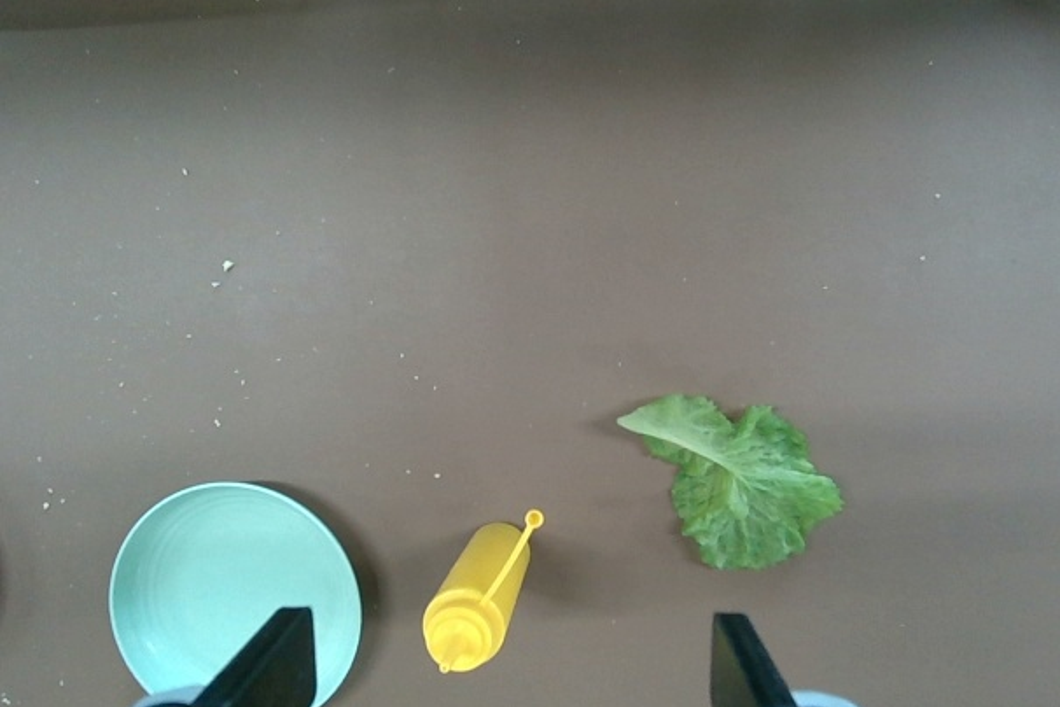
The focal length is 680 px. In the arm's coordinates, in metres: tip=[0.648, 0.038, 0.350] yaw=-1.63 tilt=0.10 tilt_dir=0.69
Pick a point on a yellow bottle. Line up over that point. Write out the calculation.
Yellow bottle: at (467, 615)
Where the gripper would land: (576, 438)
Offset right in the picture ~ -0.055 m
Offset up in the picture ~ -0.079 m
Picture right, in the arm's axes = (cos(yaw), sin(yaw)) = (cos(-1.63), sin(-1.63)) = (-0.059, -0.998)
Picture up, in the arm's axes = (-sin(yaw), cos(yaw)) = (0.998, -0.059)
Move = offset right * picture right + offset up * picture up = -0.055 * (-0.059, -0.998) + (-0.079) * (0.998, -0.059) = (-0.076, 0.060) m
Goal = tip + move = (0.648, 0.038) + (-0.076, 0.060) = (0.572, 0.098) m
Distance to move = sqrt((-0.076)**2 + 0.060**2) = 0.097 m
Lined up already (within 0.02 m)? 0.097 >= 0.02, so no
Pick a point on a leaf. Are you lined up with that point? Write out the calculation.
Leaf: at (753, 496)
Where the gripper would land: (576, 438)
Offset right in the picture ~ 0.129 m
Offset up in the picture ~ -0.041 m
Picture right, in the arm's axes = (cos(yaw), sin(yaw)) = (cos(-1.63), sin(-1.63)) = (-0.059, -0.998)
Picture up, in the arm's axes = (-sin(yaw), cos(yaw)) = (0.998, -0.059)
Move = offset right * picture right + offset up * picture up = 0.129 * (-0.059, -0.998) + (-0.041) * (0.998, -0.059) = (-0.049, -0.126) m
Goal = tip + move = (0.648, 0.038) + (-0.049, -0.126) = (0.599, -0.088) m
Distance to move = sqrt((-0.049)**2 + (-0.126)**2) = 0.135 m
Lined up (within 0.02 m)? 0.135 >= 0.02, so no
